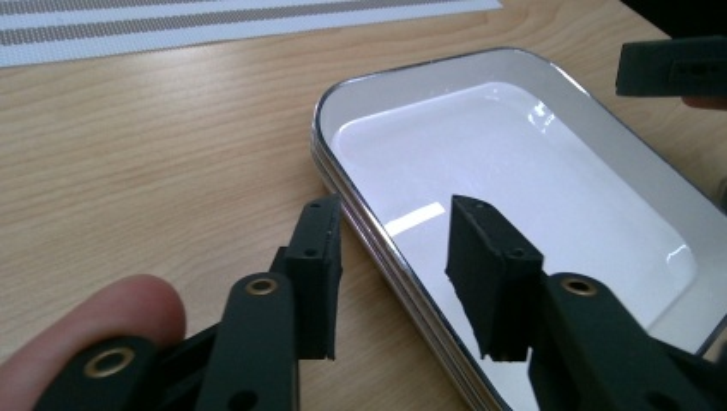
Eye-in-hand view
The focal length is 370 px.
### Which is further into the scene, pixel column 60, row 125 or pixel column 511, row 35?
pixel column 511, row 35

### is pixel column 213, row 180 closer than 98 mm to the camera
True or false?
false

### Check whether the distance from the camera to pixel column 48, row 208 is below 90 mm. True or false?
false

### So which is further, pixel column 468, row 228 or pixel column 191, row 237?
pixel column 191, row 237

### Camera distance of pixel column 451, row 237 (mm)?
100 mm

### Next, the distance between pixel column 213, row 180 and pixel column 48, row 208. In mm, please.
55 mm

